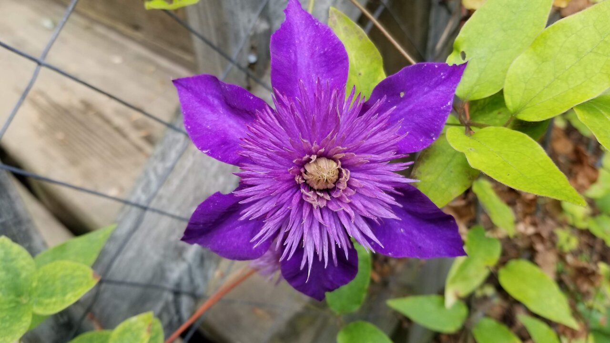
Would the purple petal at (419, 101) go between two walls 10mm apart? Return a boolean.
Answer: false
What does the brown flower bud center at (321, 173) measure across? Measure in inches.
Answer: I'd estimate 0.5in.
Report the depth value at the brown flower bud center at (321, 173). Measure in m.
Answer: About 0.183m.
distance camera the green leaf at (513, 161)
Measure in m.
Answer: Close to 0.186m.
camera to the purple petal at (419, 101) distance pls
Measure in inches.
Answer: The camera is 7.5in from the purple petal at (419, 101).
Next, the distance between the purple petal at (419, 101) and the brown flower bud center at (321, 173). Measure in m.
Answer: Best guess: 0.050m.
